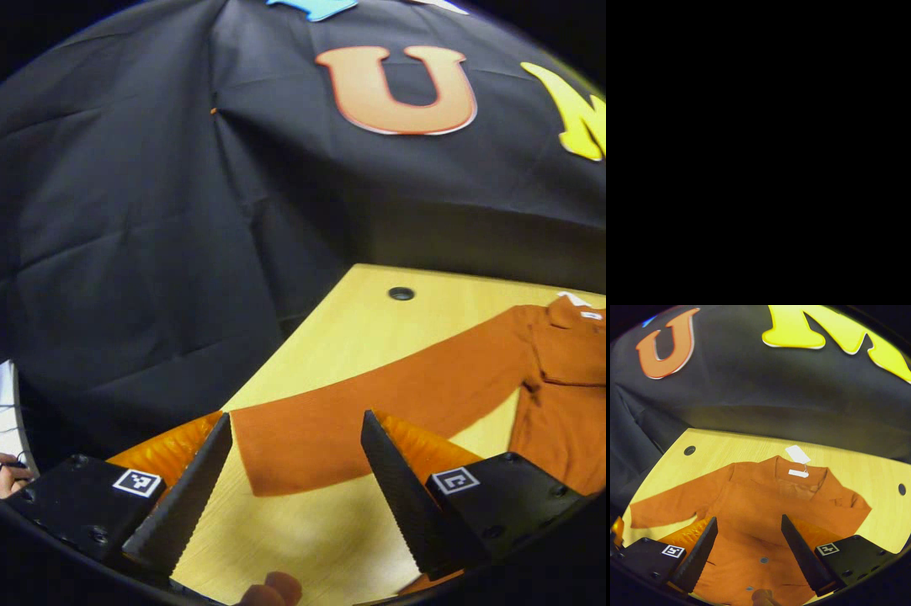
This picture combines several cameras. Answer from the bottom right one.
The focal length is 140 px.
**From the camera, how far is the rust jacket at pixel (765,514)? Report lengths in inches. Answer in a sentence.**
The rust jacket at pixel (765,514) is at a depth of 11.4 in.

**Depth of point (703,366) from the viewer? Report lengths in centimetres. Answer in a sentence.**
From where the picture was taken, point (703,366) is about 24.3 cm away.

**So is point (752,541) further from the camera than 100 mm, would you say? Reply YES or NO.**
YES

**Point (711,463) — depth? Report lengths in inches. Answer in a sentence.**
In this image, the depth of point (711,463) is roughly 17.3 in.

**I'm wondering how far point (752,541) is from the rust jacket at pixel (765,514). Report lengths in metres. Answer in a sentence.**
The 3D distance between the rust jacket at pixel (765,514) and point (752,541) comes to 0.081 m.

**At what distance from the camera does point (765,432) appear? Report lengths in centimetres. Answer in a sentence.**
Point (765,432) sits 46.8 cm from the camera.

